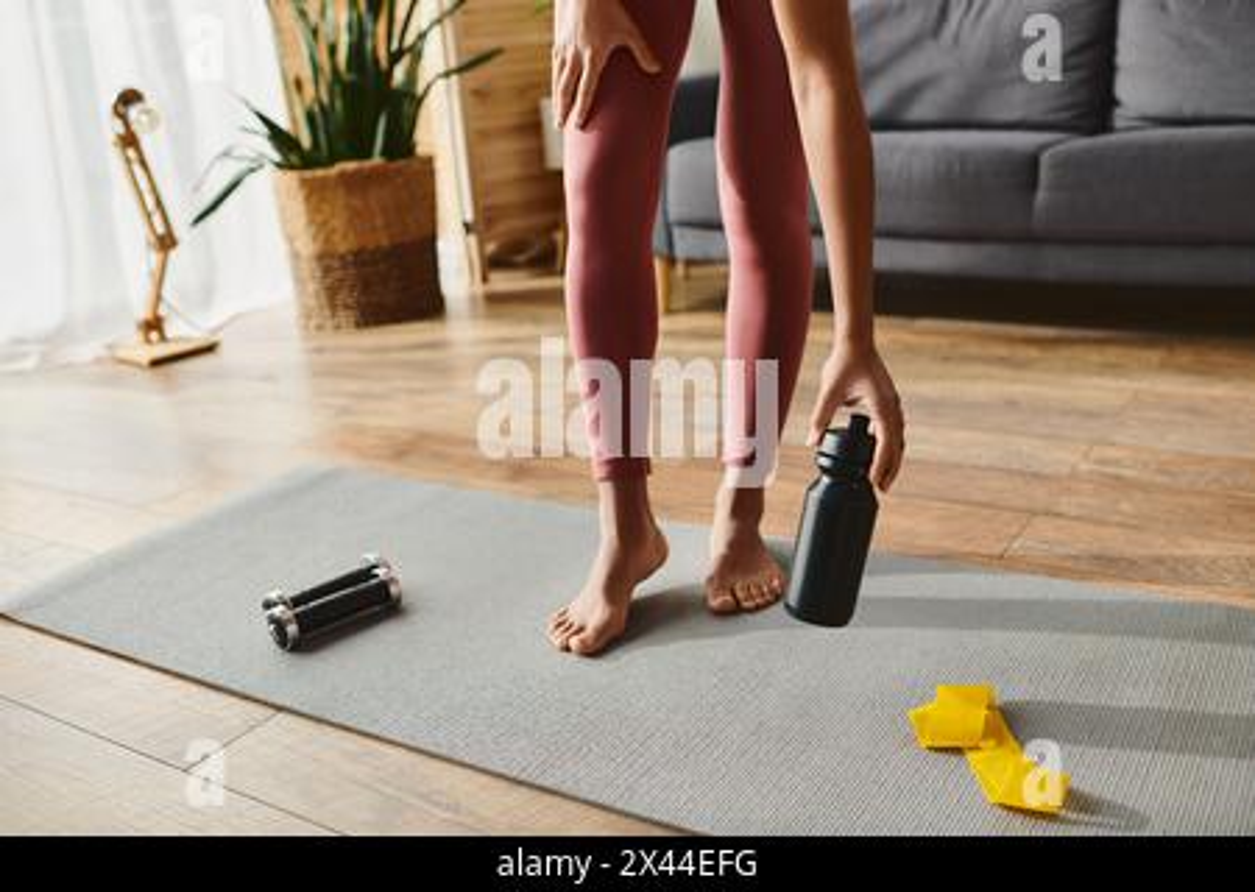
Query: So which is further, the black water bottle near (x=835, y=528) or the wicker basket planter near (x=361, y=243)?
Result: The wicker basket planter.
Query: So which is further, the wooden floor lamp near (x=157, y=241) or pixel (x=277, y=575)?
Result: The wooden floor lamp near (x=157, y=241).
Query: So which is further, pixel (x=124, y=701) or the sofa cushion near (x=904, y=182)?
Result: The sofa cushion near (x=904, y=182).
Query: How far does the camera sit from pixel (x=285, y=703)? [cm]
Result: ~218.9cm.
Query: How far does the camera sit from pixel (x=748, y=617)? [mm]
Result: ~2313mm.
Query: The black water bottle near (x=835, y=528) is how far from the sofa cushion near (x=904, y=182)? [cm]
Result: ~140.9cm.
